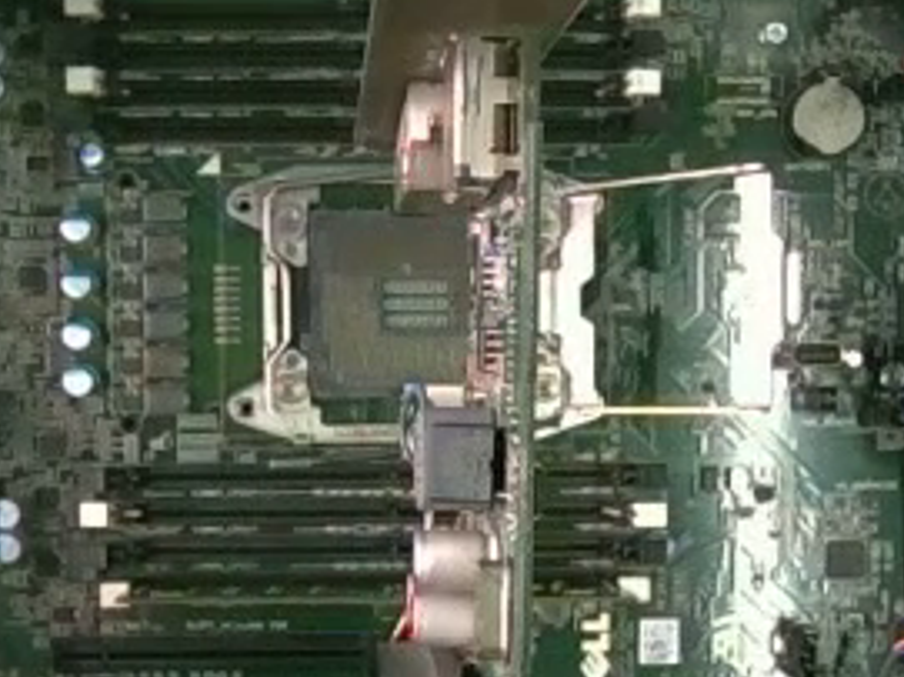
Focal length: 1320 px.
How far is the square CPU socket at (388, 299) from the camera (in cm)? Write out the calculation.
Actual size ≈ 4.9 cm
Opposite edges: (388, 215), (388, 395)
Apparent size = 395 - 215 = 180 px
Depth = focal length × actual size / apparent size = 1320 × 4.9 / 180 = 35.9 cm
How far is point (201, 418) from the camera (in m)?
0.363
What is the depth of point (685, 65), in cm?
36.0
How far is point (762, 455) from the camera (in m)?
0.367
